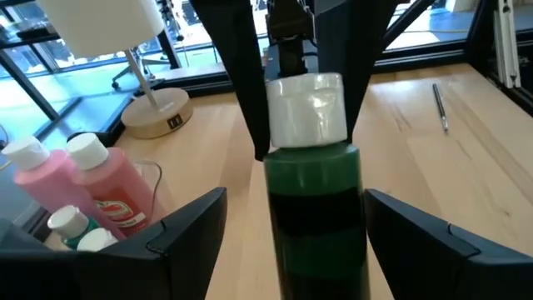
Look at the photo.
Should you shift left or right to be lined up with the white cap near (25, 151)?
Aligning the TCP with the white cap near (25, 151) requires a shift to the left.
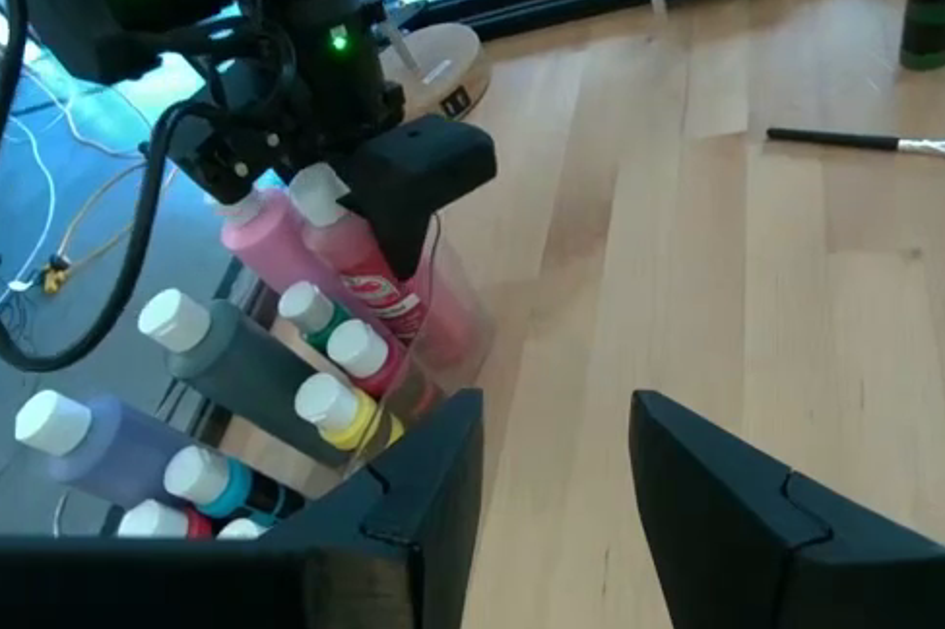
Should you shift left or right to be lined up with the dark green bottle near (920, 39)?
Aligning the TCP with the dark green bottle near (920, 39) requires a shift to the right.
